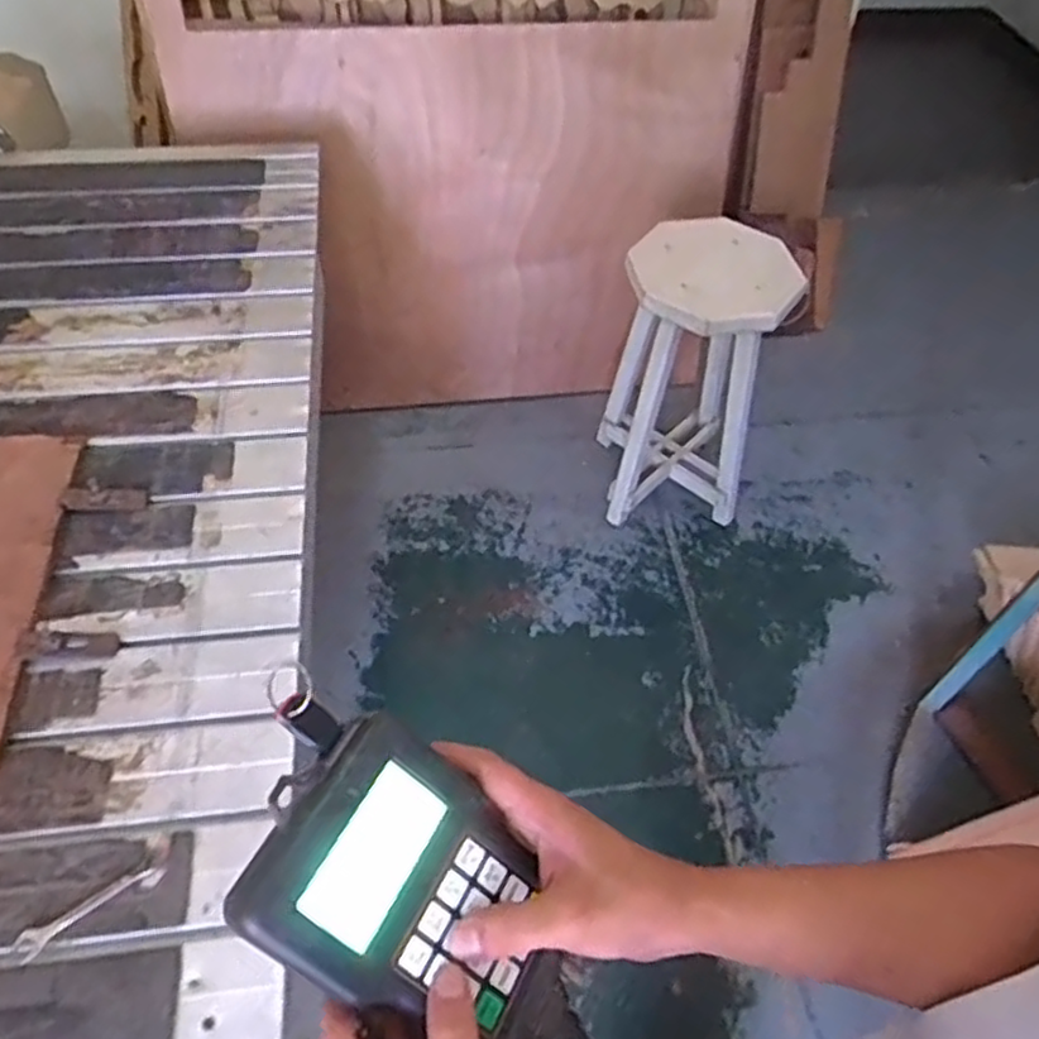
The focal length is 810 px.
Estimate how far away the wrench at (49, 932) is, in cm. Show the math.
Opposite edges: (10, 960), (164, 864)
Real span across the line of sight ≈ 16.2 cm
Span in pixels = √((164 − 10)² + (960 − 864)²) = 181 px
Distance from the camera = focal length × real span / span in pixels = 810 × 16.2 / 181 = 72.5 cm
